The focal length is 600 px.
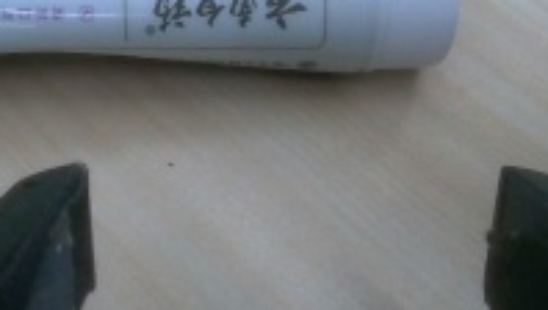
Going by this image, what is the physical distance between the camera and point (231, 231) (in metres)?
0.137

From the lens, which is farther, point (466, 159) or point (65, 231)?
point (466, 159)

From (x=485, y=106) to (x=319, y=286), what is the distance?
6.7 centimetres

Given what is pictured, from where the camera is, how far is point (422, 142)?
0.503 ft

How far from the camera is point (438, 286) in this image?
5.33 inches

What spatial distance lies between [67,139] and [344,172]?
68 mm

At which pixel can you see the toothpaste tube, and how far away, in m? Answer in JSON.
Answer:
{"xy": [65, 9], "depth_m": 0.127}

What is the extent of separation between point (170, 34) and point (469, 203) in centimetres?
8.0

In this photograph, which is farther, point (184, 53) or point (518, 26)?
point (518, 26)

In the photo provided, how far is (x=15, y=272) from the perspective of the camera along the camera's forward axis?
0.211 feet

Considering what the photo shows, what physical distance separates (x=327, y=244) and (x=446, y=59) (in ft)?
0.213

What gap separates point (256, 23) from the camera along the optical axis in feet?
0.436

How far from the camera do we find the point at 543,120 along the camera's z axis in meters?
0.160

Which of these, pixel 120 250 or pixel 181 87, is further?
pixel 181 87

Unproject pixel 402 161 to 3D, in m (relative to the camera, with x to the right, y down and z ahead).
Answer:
(0.031, 0.002, 0.150)

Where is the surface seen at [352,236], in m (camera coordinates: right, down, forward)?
(0.018, 0.019, 0.139)

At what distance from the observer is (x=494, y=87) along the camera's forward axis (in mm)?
164

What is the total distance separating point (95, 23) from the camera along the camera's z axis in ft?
0.420
